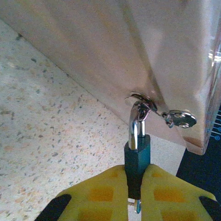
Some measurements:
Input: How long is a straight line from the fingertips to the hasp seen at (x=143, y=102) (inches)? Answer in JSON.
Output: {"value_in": 1.6}
